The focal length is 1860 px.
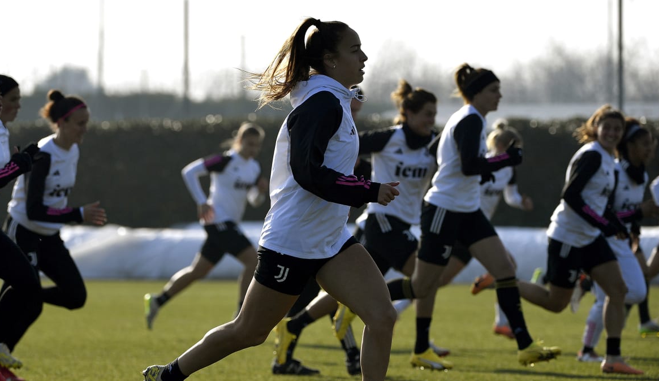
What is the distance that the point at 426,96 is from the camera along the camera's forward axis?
14842 millimetres

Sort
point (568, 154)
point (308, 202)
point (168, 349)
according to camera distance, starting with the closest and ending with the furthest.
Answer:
point (308, 202), point (168, 349), point (568, 154)

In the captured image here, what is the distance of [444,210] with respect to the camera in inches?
545

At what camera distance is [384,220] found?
14831 millimetres

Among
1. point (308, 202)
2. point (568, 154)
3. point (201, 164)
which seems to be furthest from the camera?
point (568, 154)

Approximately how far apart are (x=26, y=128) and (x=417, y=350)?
34237 mm

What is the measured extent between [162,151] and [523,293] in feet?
97.5

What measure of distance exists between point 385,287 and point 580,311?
15415mm

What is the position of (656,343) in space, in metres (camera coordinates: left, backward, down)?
(-3.09, -17.58, 1.44)

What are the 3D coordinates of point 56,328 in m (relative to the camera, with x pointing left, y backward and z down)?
(3.01, -20.56, 1.53)

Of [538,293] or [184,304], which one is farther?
[184,304]

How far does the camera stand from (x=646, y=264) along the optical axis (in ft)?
64.8

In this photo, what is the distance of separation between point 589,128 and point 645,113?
1389 inches

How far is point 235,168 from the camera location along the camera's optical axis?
837 inches

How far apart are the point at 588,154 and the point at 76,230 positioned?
83.0 ft

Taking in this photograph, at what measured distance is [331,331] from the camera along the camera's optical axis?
2056 centimetres

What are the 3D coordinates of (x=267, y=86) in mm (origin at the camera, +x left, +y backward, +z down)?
(304, -9164, -511)

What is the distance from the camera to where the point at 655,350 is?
16.5m

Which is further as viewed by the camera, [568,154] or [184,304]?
[568,154]

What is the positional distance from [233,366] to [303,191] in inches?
253

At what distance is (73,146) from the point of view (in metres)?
14.3

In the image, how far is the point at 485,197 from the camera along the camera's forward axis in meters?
19.3
